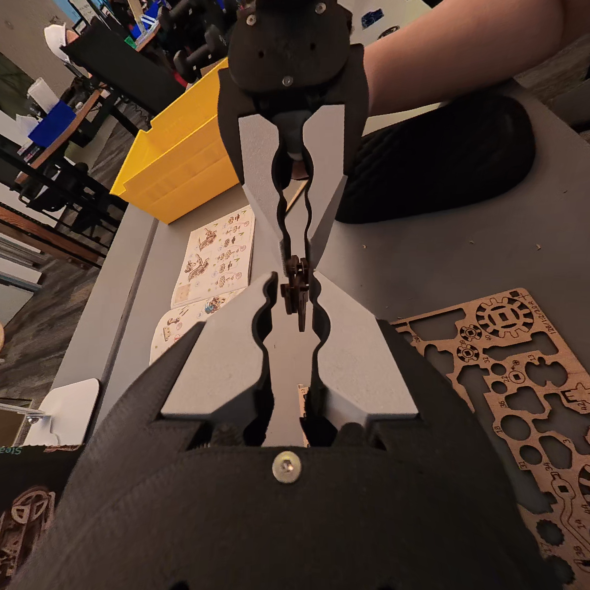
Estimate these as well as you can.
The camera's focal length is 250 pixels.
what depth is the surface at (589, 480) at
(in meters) Approximately 0.126m
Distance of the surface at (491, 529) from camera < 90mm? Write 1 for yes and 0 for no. 1
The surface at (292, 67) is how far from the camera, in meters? Approximately 0.145m
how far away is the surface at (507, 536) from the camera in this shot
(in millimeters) Approximately 44mm
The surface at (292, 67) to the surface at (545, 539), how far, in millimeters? Approximately 287mm
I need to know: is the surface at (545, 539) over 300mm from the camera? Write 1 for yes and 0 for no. 0
